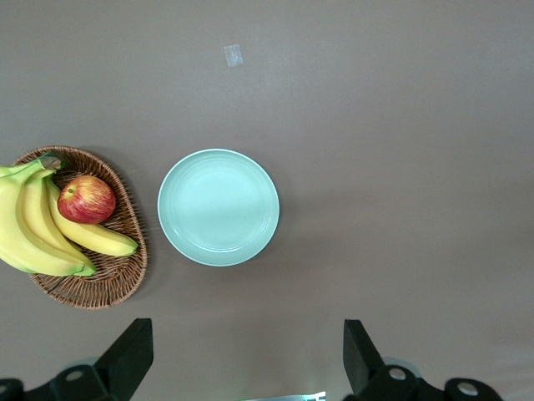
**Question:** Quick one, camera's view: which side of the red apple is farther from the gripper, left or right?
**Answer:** left

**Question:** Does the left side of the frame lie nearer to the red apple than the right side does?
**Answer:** yes

